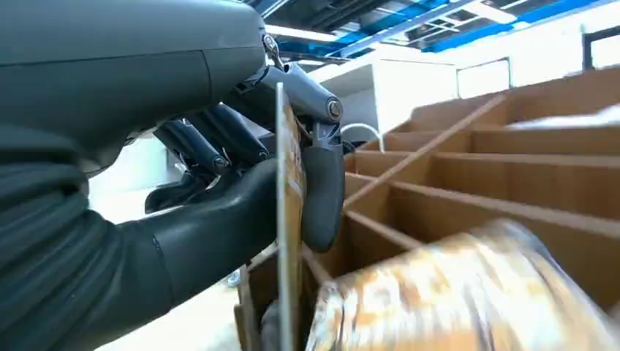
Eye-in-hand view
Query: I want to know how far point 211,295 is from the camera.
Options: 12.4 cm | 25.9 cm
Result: 25.9 cm
